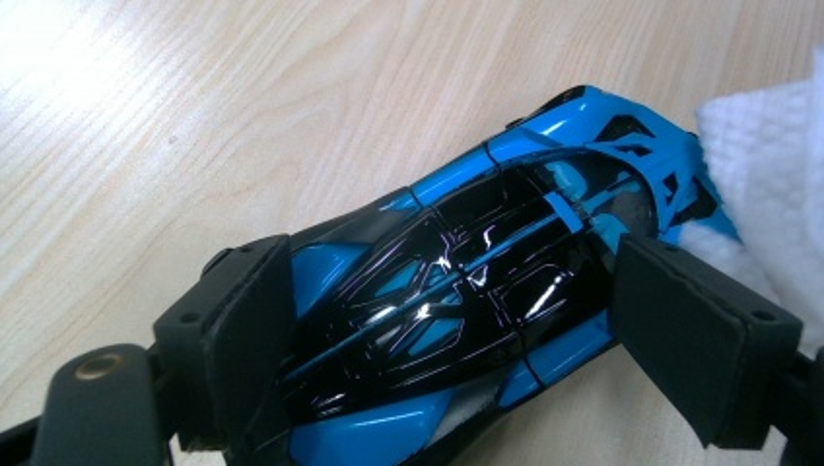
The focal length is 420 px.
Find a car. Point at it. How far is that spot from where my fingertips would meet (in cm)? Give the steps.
Where the fingertips would meet: pixel (448, 261), depth ~ 11.4 cm
Car: pixel (453, 280), depth ~ 9.5 cm
Ahead = object depth - fingertip depth = 9.5 - 11.4 = -1.9 cm
Right of the fingertips ~ 0.0 cm
Down from the fingertips ~ 0.3 cm
Distance = sqrt(ahead**2 + right**2 + down**2) = sqrt((-1.9)**2 + 0.0**2 + 0.3**2) = 1.9 cm
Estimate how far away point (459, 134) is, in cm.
15.1
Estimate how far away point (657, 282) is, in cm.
7.6
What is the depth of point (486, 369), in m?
0.094
